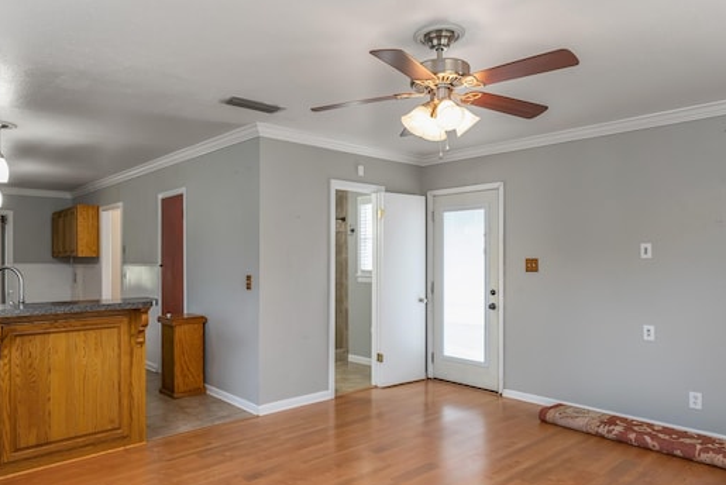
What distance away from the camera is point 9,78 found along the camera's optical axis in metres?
3.18

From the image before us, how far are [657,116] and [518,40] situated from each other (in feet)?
6.59

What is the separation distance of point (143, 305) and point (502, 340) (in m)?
3.31

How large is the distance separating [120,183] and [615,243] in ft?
19.0

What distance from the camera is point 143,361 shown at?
3.60m

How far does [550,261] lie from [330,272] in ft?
6.57

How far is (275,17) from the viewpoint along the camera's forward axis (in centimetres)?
248

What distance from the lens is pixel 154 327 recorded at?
19.6ft

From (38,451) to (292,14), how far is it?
9.81 feet

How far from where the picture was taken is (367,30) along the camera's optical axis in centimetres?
262

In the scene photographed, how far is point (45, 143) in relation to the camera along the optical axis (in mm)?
4989

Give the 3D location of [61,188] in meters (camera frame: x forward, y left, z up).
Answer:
(7.99, 4.72, 0.85)

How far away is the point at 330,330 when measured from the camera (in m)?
4.92

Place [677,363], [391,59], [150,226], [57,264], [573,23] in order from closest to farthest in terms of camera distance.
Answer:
1. [391,59]
2. [573,23]
3. [677,363]
4. [150,226]
5. [57,264]

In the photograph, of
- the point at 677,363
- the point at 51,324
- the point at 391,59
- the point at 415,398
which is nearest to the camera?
the point at 391,59

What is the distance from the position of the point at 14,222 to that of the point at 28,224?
0.64ft

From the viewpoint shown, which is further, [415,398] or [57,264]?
[57,264]

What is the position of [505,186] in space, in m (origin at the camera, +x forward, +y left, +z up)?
(5.15, -1.36, 0.53)

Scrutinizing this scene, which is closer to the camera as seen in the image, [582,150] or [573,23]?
[573,23]

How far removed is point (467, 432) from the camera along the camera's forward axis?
4016 millimetres

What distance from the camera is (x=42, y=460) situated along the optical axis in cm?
314

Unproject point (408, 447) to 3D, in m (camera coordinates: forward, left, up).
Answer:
(3.67, -0.32, -1.45)
